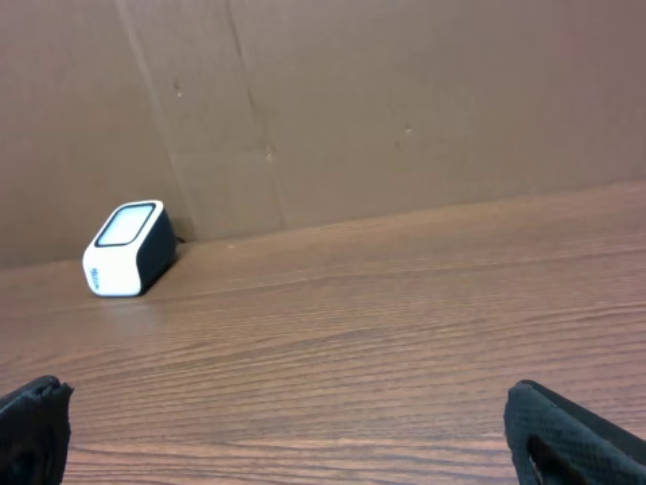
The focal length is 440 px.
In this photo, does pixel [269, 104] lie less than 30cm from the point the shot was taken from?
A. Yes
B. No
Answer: B
